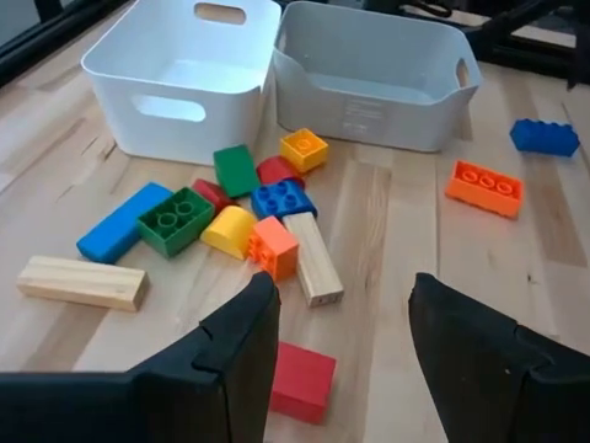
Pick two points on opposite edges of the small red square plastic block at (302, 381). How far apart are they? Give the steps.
Actual span ~ 3.9 cm
Edges: (297, 418), (308, 349)
Span in the image = sqrt((308 - 297)**2 + (418 - 349)**2) = 70 px
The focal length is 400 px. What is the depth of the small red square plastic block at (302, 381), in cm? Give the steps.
Distance from the camera = focal length * actual span / span in the image = 400 * 3.9 / 70 = 22.3 cm
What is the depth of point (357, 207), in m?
0.35
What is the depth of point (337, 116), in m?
0.39
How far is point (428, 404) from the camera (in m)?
0.25
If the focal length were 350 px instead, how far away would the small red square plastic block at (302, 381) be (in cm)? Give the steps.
Distance from the camera = focal length * actual span / span in the image = 350 * 3.9 / 70 = 19.5 cm
